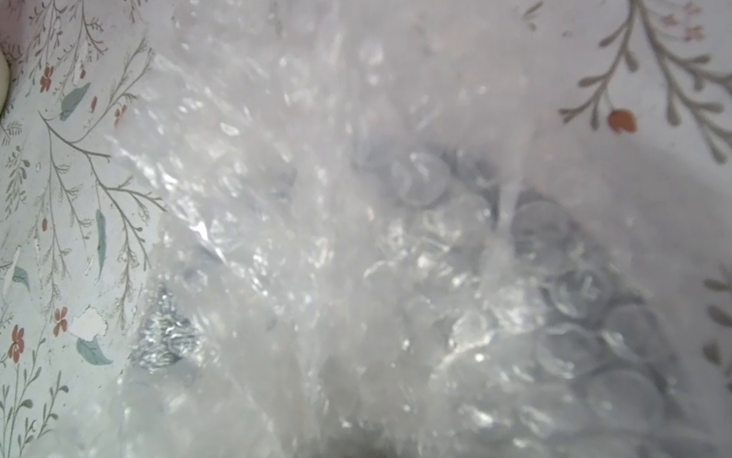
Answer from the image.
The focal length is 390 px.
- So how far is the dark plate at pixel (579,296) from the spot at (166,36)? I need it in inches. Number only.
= 8.4
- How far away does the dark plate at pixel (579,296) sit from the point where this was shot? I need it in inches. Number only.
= 3.6
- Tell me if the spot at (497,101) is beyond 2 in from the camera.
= Yes
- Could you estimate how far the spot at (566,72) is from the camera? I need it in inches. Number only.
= 4.2
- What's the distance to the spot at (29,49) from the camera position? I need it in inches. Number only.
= 11.4
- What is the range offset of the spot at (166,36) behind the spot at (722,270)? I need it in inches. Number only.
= 4.7
